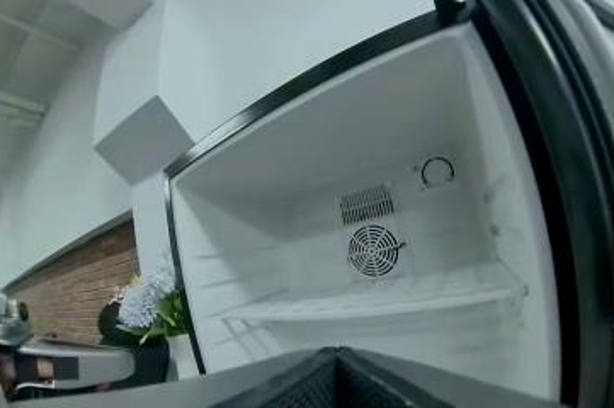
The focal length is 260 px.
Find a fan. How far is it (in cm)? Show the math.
Location: (373, 247)
Edge pixels: (362, 273), (385, 227)
Span in the image = √((385 - 362)² + (273 - 227)²) = 51 px
Physical span ≈ 8.1 cm
Depth = focal length · physical span / span in the image = 260 · 8.1 / 51 = 41.3 cm
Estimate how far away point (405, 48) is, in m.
0.162
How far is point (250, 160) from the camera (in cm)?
29.8
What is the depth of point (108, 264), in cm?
104.8
